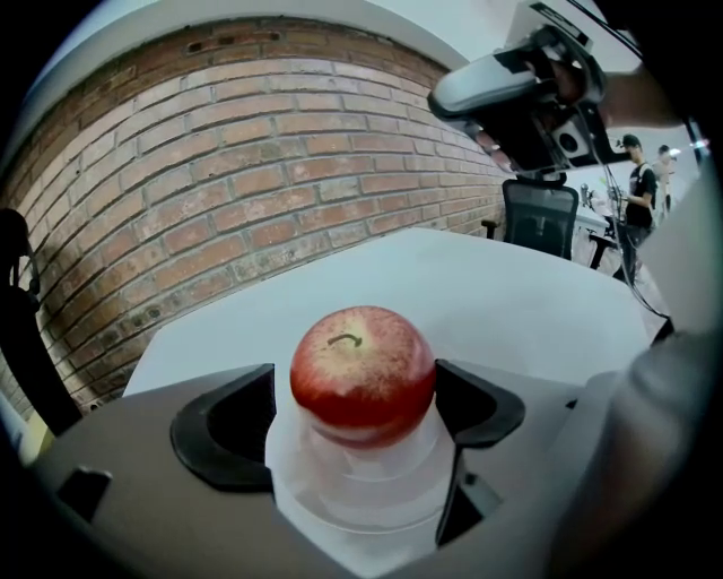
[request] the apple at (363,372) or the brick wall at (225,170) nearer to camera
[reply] The apple.
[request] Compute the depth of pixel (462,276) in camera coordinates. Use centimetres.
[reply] About 25.6 centimeters.
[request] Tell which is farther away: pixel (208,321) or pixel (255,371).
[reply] Pixel (208,321).
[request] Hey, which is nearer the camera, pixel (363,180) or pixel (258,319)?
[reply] Pixel (258,319).
